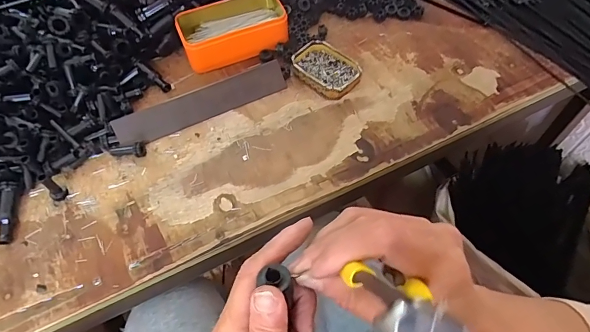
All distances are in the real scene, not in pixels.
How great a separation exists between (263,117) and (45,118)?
10.14 inches

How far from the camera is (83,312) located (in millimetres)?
384

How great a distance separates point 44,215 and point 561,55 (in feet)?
2.14

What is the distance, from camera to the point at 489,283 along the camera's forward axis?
70.2 cm

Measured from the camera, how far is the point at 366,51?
1.794ft

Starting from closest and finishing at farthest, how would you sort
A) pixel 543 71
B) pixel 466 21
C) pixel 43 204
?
1. pixel 43 204
2. pixel 543 71
3. pixel 466 21

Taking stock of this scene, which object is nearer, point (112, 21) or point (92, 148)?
point (92, 148)

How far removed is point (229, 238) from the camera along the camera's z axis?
0.42 meters

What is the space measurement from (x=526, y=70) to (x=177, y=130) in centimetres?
44.8

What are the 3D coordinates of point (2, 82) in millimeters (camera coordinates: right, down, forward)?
(-348, -100, 473)

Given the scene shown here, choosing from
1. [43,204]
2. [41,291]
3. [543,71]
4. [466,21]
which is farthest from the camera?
[466,21]

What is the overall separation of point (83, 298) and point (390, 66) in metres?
0.45

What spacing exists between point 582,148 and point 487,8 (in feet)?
1.09

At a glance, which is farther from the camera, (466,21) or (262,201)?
(466,21)

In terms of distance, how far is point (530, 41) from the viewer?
0.53 meters

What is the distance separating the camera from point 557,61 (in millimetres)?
511

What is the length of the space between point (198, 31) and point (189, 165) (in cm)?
21.3

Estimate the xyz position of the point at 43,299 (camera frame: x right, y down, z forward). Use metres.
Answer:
(-0.244, 0.130, 0.386)

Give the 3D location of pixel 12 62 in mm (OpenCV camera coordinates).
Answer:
(-340, -124, 478)

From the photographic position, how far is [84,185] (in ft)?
1.49

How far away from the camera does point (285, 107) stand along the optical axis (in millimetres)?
505

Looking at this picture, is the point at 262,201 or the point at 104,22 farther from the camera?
the point at 104,22

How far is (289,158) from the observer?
46.7 centimetres
